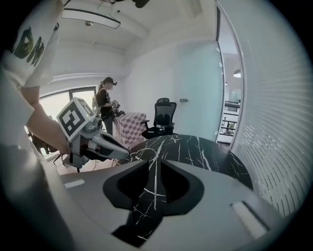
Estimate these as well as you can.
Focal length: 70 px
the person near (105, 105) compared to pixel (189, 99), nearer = person near (105, 105)
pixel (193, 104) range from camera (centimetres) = 150
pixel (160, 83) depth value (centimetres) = 178
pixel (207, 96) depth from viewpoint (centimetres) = 129
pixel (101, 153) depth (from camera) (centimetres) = 14
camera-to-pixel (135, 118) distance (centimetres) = 151
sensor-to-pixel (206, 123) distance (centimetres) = 146
